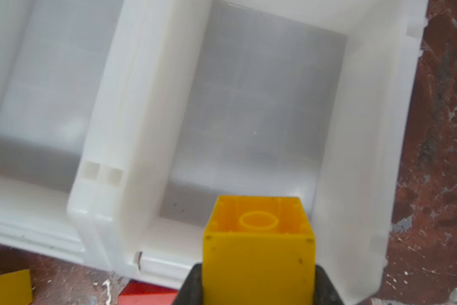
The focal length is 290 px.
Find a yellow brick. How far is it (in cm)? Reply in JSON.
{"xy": [259, 236], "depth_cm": 7.8}
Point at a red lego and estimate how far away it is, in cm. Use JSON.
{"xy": [144, 301], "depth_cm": 17.2}
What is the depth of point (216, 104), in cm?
19.6
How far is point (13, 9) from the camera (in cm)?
18.3
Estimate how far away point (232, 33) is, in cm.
20.1
